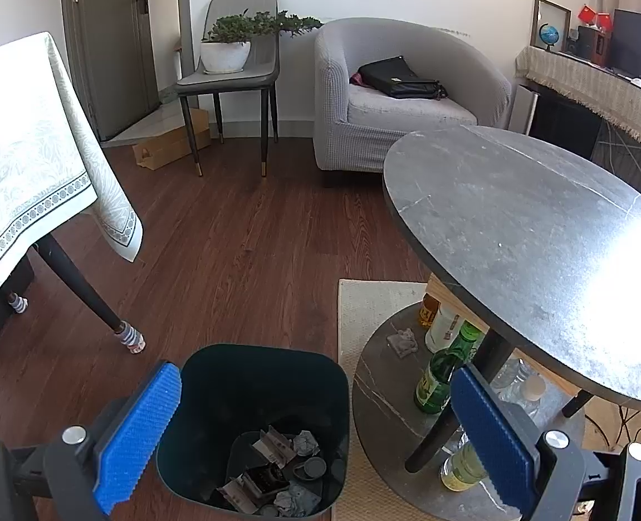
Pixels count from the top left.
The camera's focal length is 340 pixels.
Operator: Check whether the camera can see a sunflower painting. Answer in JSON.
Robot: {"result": false}
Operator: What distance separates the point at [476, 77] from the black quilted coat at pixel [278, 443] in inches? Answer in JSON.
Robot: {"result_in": null}
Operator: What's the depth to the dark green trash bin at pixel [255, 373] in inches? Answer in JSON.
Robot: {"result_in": 19.1}
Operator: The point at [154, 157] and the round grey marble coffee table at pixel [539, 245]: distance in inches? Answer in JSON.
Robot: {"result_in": 65.7}
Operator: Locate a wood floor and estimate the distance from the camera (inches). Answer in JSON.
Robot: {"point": [233, 245], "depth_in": 42.0}
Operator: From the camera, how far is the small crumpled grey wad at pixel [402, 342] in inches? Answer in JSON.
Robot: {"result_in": 24.9}
